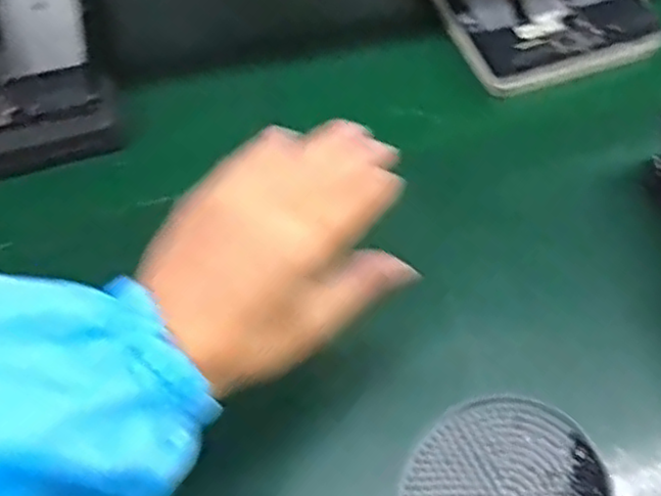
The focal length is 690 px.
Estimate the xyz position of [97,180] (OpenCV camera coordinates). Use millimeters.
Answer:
(-153, -46, 532)

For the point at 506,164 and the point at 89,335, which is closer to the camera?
the point at 89,335

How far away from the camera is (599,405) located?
416mm

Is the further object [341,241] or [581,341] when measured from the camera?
[581,341]

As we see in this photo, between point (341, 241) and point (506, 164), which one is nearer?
point (341, 241)

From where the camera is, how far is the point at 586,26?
0.51 metres

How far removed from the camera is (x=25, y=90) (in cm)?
52.7

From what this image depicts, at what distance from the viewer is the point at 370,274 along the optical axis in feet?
1.08

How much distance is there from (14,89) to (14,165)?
5.1 cm

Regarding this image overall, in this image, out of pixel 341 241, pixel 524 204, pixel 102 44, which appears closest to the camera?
pixel 341 241

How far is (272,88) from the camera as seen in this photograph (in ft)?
1.74

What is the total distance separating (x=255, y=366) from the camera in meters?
0.30

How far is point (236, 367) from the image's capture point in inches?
11.78

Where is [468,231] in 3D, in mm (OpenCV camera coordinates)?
(100, -11, 480)

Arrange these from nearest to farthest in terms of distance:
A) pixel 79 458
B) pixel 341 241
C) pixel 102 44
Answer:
pixel 79 458
pixel 341 241
pixel 102 44

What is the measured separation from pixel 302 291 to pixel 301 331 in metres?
0.02

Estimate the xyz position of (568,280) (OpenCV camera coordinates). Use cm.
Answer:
(16.3, 2.2, 44.9)

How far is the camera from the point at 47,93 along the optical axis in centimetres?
52.4

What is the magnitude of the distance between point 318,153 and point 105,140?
236 mm

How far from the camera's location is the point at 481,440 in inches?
14.64

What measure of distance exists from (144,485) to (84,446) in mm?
32

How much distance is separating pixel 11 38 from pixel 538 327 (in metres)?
0.42

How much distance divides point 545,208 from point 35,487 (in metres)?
0.35
